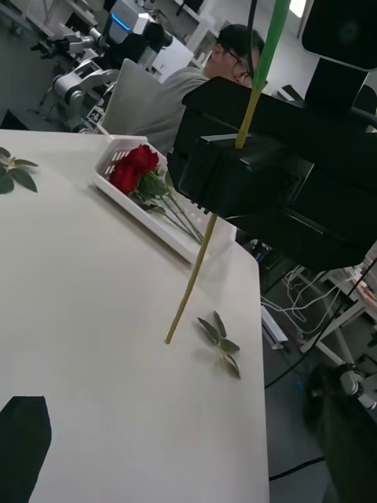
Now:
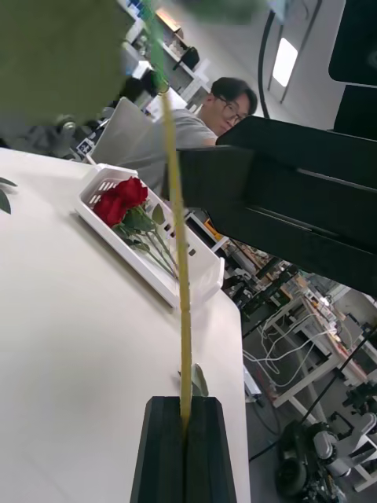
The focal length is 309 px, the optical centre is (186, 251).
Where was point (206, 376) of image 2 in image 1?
[223, 321]
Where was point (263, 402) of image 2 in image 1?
[290, 348]
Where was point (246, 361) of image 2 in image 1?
[271, 311]
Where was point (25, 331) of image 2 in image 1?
[64, 290]
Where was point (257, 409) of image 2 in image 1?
[284, 354]
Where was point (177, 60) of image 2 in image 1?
[180, 3]
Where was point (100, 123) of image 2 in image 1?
[107, 87]
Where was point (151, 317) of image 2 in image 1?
[170, 273]
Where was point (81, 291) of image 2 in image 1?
[106, 254]
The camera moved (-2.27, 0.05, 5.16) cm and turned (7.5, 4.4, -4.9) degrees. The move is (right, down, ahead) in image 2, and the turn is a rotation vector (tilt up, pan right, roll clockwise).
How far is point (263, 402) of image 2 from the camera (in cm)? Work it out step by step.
In image 1: (290, 348)
Lens distortion: small
Corrected for the turn = (290, 348) rotated by (-7.5, -4.4, 4.9) degrees = (258, 400)
Disparity in x = 258 - 263 = -5 px, too small to triangulate
Depth ~ 249.1 cm
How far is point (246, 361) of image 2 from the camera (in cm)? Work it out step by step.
In image 1: (271, 311)
Lens distortion: small
Corrected for the turn = (271, 311) rotated by (-7.5, -4.4, 4.9) degrees = (241, 359)
Disparity in x = 241 - 246 = -5 px, too small to triangulate
Depth ~ 285.2 cm
